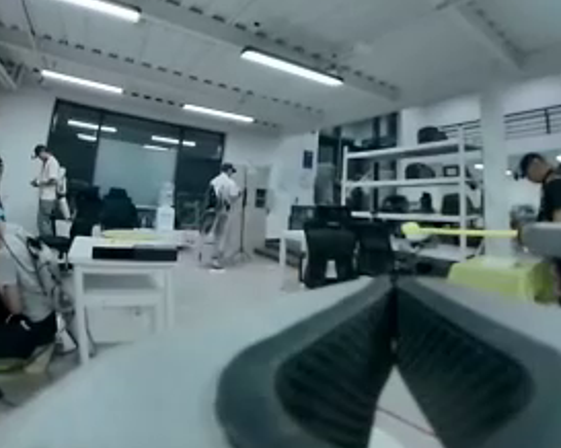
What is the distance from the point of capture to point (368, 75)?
12.157 ft

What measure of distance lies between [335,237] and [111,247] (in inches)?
70.61

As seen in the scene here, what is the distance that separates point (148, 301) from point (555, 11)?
12.728 feet

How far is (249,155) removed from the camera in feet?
19.703

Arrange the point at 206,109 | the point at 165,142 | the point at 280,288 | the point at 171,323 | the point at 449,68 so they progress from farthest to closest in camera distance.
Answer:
1. the point at 165,142
2. the point at 206,109
3. the point at 280,288
4. the point at 449,68
5. the point at 171,323

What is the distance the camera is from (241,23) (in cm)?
280.1

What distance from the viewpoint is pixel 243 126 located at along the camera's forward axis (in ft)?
19.098

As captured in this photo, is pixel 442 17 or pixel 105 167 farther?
pixel 105 167

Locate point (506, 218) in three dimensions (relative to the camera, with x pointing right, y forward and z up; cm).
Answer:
(249.9, 294.7, -8.1)

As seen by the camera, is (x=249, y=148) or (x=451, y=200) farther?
(x=249, y=148)

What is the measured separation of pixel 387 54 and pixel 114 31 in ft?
10.898

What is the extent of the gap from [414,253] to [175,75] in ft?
13.737

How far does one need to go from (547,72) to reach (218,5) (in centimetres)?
361.2

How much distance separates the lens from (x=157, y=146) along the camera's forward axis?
5822 mm

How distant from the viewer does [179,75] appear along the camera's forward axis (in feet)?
14.674

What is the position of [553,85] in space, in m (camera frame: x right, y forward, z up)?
(6.862, 5.285, 3.196)

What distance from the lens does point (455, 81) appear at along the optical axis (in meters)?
3.220

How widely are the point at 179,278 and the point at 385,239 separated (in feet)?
9.239

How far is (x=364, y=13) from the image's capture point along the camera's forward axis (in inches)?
91.47

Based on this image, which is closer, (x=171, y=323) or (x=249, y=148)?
(x=171, y=323)

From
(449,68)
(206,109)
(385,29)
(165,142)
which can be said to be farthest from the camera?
(165,142)

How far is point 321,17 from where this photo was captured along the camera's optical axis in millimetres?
2496

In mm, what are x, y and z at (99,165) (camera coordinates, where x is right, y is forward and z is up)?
(-3272, 5505, 872)
